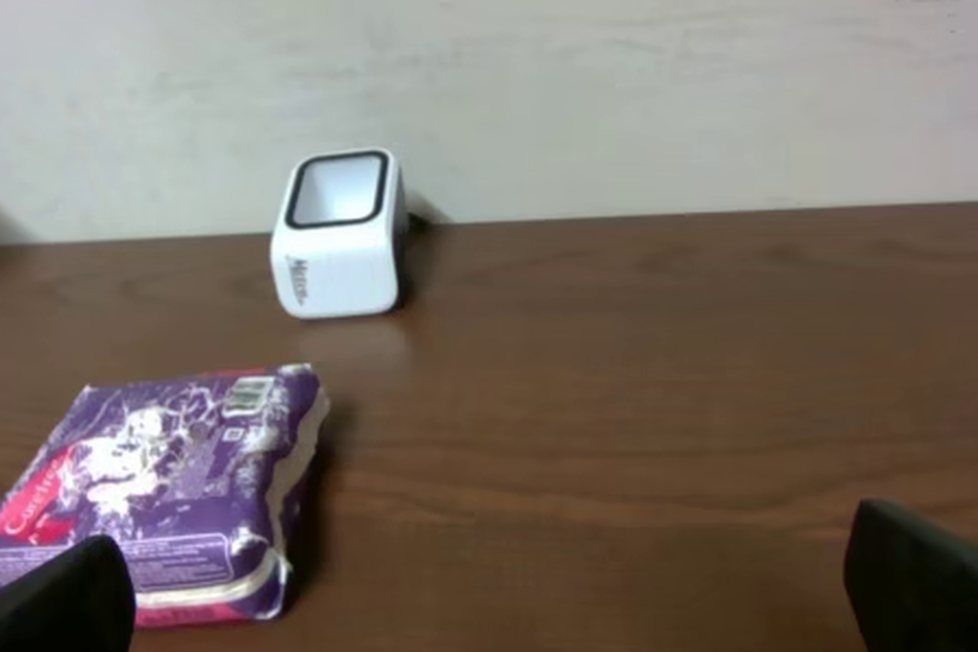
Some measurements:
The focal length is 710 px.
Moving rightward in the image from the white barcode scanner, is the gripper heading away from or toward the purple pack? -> Away from.
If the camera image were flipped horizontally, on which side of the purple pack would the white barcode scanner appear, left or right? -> Left.
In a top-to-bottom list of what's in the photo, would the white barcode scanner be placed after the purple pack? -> No.
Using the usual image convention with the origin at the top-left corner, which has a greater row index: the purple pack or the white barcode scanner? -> The purple pack.
